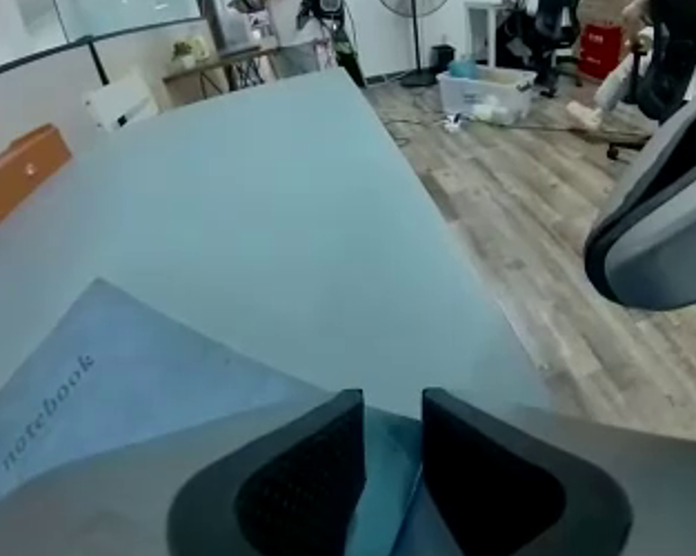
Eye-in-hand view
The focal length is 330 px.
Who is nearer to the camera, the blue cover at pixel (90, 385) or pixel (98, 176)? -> blue cover at pixel (90, 385)
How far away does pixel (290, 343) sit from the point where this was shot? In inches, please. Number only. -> 6.2
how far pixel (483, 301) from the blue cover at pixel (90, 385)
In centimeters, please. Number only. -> 18.7
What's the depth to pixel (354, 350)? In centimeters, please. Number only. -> 14.7
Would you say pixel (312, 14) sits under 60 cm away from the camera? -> No
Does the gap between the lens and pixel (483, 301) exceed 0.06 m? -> Yes
